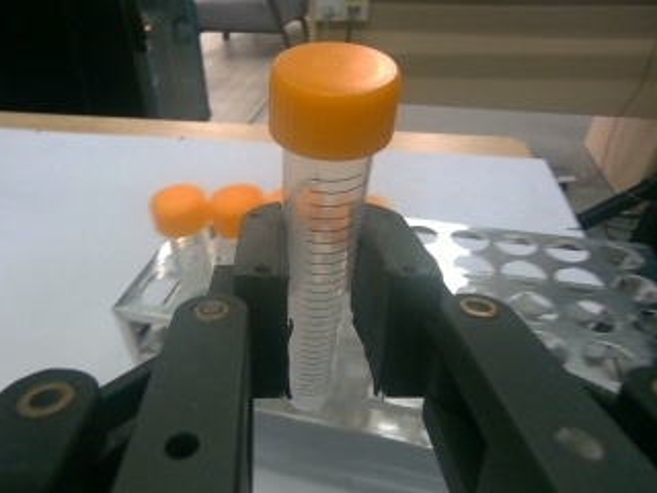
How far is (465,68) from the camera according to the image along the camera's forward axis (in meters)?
1.49

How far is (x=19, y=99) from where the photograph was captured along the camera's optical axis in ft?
4.45

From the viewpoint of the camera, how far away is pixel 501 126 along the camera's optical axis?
7.368ft

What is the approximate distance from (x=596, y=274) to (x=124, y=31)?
161.9 centimetres

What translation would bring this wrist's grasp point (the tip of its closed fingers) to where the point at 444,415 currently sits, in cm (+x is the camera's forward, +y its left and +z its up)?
(-3.6, -2.1, -2.2)

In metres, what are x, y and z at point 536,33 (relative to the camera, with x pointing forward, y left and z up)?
(1.393, -0.620, 0.638)

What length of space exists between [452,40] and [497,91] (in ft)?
0.74

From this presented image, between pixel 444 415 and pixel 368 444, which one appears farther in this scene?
pixel 368 444

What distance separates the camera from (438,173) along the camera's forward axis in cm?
45.1

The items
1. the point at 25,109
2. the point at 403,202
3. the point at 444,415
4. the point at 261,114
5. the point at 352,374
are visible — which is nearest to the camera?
the point at 444,415

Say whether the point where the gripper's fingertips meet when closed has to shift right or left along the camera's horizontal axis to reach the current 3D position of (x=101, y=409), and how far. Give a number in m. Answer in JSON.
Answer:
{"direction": "left", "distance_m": 0.029}

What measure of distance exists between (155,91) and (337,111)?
180.2 cm

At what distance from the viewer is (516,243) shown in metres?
0.24

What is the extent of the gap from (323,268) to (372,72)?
1.55 inches

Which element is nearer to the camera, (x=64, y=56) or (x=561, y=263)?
(x=561, y=263)

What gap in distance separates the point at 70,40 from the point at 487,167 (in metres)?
1.35

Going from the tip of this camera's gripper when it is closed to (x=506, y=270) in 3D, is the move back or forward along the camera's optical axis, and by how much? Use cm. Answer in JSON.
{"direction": "forward", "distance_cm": 10.8}

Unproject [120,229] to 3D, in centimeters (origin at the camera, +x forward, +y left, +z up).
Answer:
(37.0, 18.0, 1.5)

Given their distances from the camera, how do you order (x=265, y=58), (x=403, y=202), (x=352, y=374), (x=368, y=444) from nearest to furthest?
1. (x=352, y=374)
2. (x=368, y=444)
3. (x=403, y=202)
4. (x=265, y=58)

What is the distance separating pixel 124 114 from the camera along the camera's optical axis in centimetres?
153.8

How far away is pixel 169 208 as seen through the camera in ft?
0.51

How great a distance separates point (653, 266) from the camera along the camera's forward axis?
0.23 m

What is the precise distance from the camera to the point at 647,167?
1613 mm

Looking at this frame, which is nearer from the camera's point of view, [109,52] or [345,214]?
[345,214]

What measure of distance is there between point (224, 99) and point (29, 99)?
136.8 cm

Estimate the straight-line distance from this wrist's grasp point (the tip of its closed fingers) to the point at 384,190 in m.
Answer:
0.32

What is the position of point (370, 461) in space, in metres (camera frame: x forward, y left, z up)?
(0.217, -0.020, -0.103)
